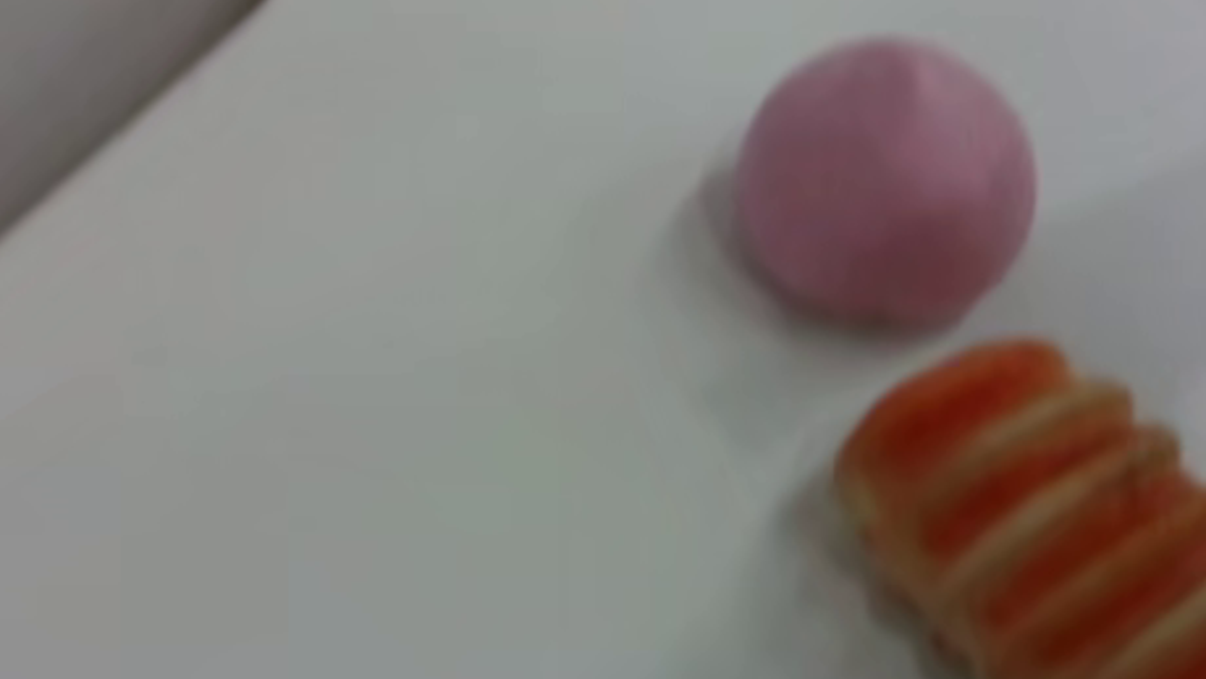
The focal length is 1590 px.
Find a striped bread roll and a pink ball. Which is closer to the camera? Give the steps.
Striped bread roll: pixel (1076, 551), depth ≈ 29.4 cm
Pink ball: pixel (887, 182), depth ≈ 33.7 cm
Compare the depths: 29.4 < 33.7
Answer: striped bread roll
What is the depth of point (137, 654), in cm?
32.1
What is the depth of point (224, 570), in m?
0.332
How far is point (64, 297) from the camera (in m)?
0.371
